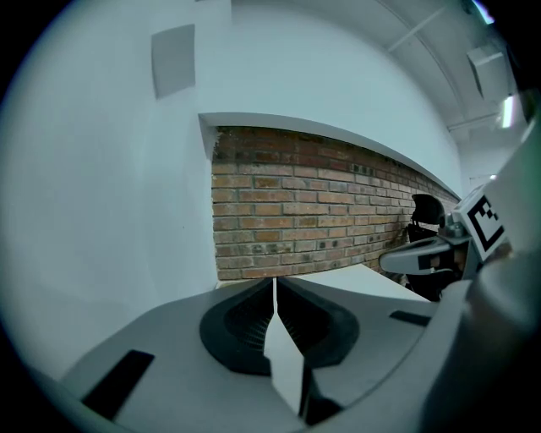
1. Estimate how far the surface at (x=336, y=261) lies from the surface at (x=378, y=281) in the physical scene.
I get 236 mm.
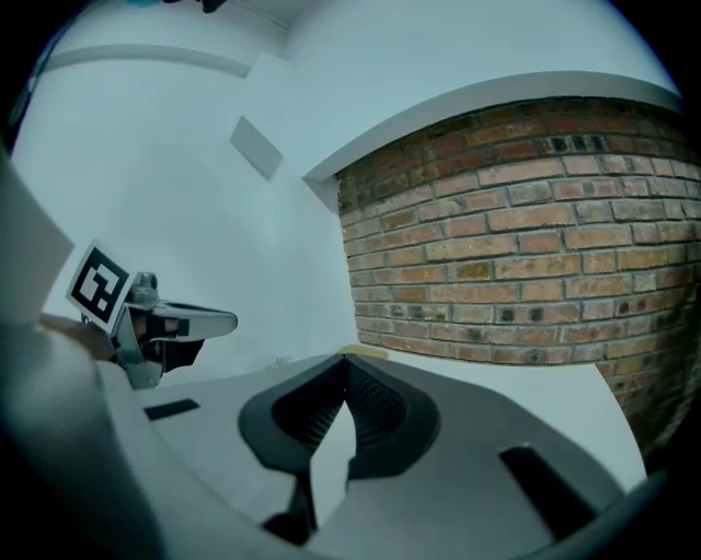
2. Estimate how far the surface at (x=466, y=323) lies from the surface at (x=210, y=353) in the physical scene.
I get 771 mm.
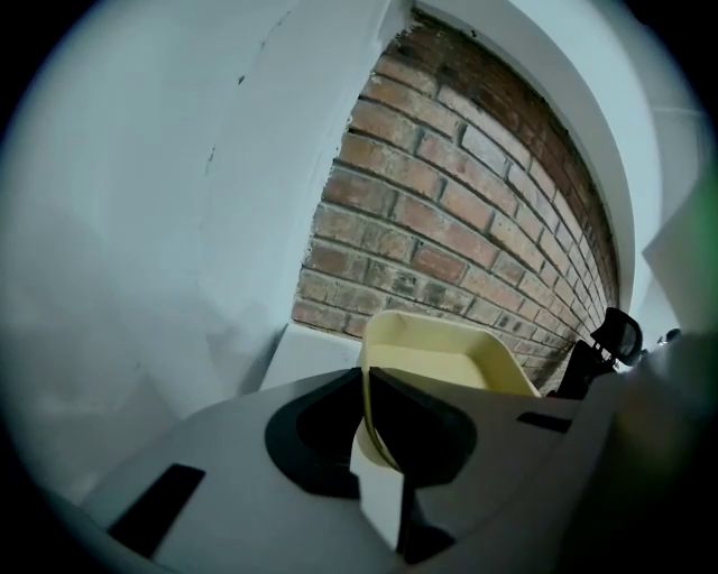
3. Estimate how far the surface at (x=296, y=283) lies from the surface at (x=295, y=354) in the physical scene.
I get 124 mm.
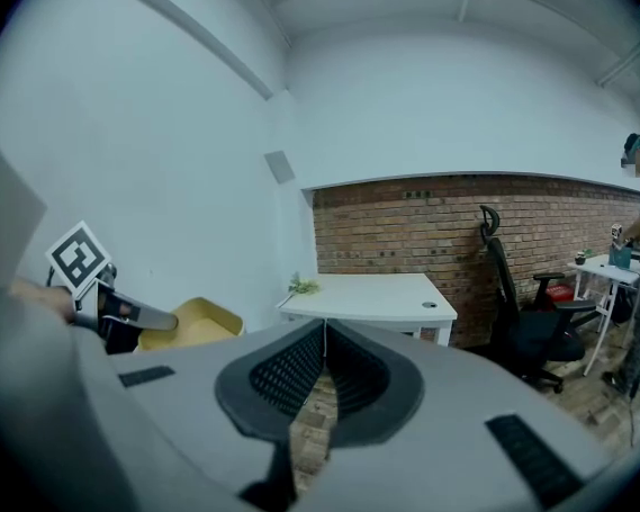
4. Estimate how far the surface at (x=364, y=118) lies from the surface at (x=336, y=119) in the physical scene.
I get 200 mm.
